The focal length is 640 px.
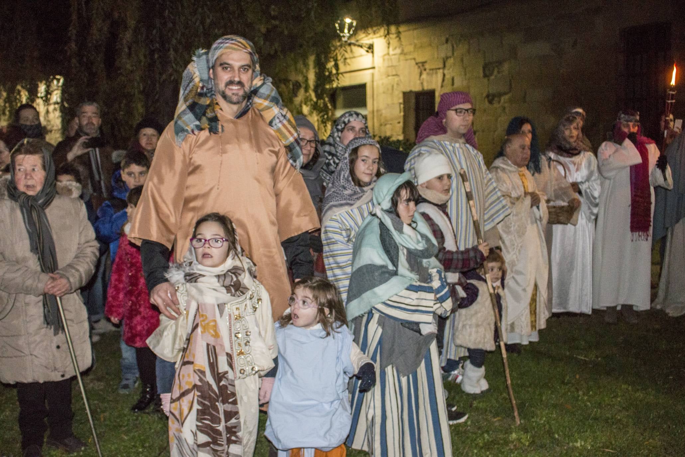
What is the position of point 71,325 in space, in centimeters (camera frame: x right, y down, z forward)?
(-173, 62, 409)

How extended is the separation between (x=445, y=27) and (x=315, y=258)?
412 inches

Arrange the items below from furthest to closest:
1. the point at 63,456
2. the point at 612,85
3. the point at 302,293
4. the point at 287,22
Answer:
the point at 612,85 → the point at 287,22 → the point at 63,456 → the point at 302,293

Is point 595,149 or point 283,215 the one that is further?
point 595,149

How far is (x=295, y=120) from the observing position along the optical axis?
5.65 metres

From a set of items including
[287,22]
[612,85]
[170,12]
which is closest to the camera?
[170,12]

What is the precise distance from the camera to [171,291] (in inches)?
119

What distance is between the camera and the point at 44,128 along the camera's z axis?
12.7 metres

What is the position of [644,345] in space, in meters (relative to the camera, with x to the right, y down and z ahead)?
(2.98, 1.15, 6.31)

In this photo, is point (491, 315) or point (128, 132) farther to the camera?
point (128, 132)

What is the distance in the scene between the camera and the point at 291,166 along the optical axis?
348 cm

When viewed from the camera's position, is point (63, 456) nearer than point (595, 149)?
Yes

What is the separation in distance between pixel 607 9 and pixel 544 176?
5.76m

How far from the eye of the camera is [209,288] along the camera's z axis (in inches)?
123

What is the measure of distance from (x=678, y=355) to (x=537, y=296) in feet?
4.56

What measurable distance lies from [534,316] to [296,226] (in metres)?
3.46

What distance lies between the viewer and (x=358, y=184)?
4.36 m

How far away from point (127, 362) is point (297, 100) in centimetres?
668

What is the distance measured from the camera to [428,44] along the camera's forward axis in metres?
14.5

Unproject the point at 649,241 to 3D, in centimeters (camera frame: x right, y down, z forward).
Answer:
(349, 15, 729)

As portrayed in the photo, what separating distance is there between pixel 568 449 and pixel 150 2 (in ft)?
18.9

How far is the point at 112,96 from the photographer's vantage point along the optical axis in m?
7.90

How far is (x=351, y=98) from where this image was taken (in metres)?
17.3
